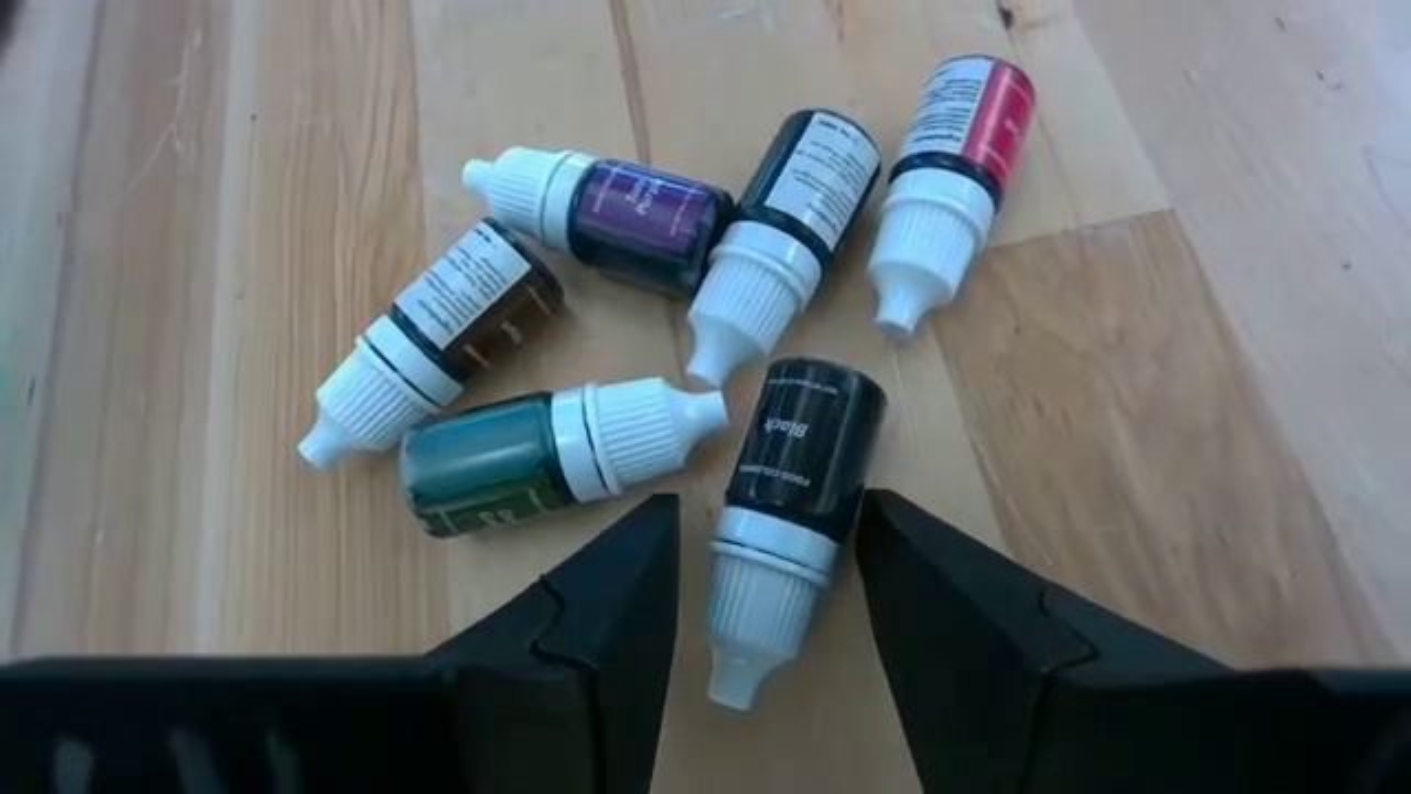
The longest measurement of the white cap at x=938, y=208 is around 2.6 cm.
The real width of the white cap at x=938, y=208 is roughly 1.5 cm.
